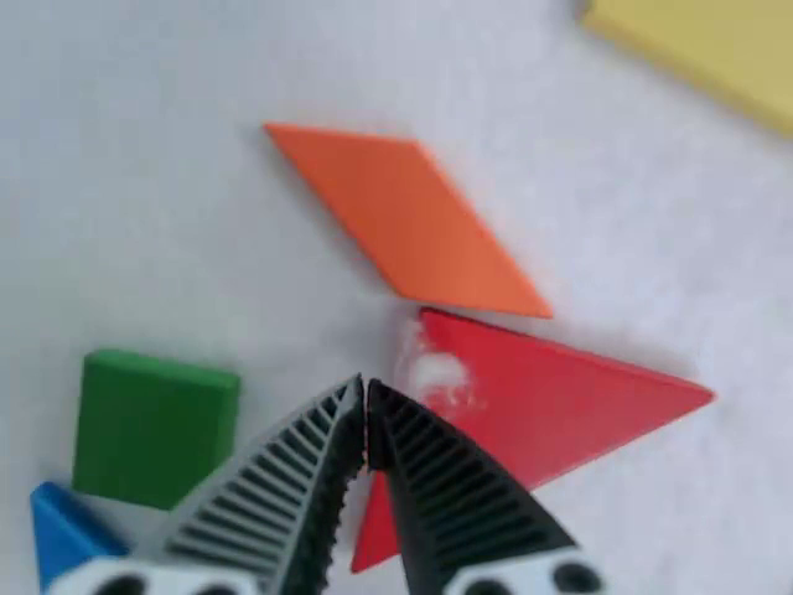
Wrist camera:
Confirm or deny: the green square at (156, 425) is wider than 18 mm.
A) No
B) Yes
-> B
What is the depth value of the orange parallelogram at (404, 217)?
A) 26 mm
B) 44 mm
C) 125 mm
D) 74 mm
-> C
